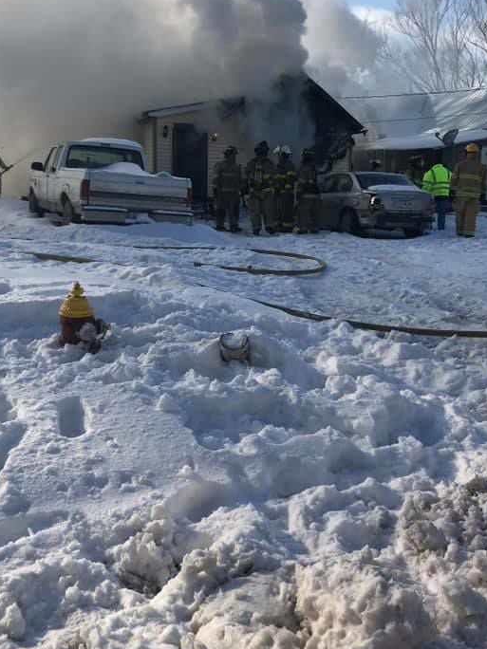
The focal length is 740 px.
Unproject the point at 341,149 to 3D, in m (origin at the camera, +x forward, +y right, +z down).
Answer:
(19.49, 2.58, -4.63)

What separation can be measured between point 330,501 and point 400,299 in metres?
4.01

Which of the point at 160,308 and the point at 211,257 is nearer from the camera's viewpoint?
the point at 160,308

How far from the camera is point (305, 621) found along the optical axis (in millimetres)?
2544

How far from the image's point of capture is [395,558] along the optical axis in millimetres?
2997

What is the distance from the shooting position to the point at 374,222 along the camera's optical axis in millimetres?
13551

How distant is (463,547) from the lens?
3.03m

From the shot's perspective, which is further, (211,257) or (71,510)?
(211,257)

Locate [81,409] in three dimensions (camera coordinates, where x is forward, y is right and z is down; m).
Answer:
(3.94, -0.87, 0.45)

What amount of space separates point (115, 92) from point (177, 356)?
54.6 ft

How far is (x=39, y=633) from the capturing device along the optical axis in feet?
8.17

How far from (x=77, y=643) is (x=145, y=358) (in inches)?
86.8

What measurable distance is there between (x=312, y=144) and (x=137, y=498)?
1725 centimetres

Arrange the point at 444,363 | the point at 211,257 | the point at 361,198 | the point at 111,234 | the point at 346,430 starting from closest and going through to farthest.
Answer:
the point at 346,430, the point at 444,363, the point at 211,257, the point at 111,234, the point at 361,198

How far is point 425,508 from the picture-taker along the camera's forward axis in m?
3.27

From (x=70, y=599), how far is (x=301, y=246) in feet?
29.0

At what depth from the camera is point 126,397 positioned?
4008mm

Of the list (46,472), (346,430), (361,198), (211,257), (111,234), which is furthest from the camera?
(361,198)

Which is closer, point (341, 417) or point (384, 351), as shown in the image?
point (341, 417)

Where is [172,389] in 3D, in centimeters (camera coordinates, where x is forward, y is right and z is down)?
(417, -40, 36)

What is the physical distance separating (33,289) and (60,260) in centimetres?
201

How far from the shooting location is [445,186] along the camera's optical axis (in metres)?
14.4

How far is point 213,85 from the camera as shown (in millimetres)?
18826
